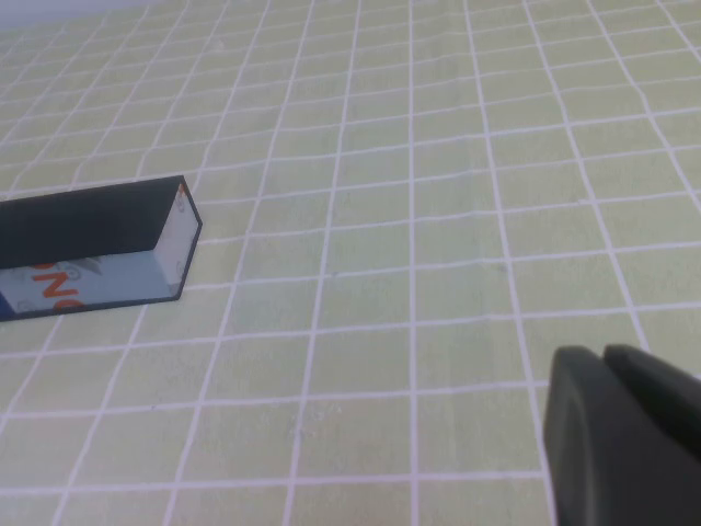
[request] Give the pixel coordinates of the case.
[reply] column 98, row 247
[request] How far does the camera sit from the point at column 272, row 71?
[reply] 60.0 cm
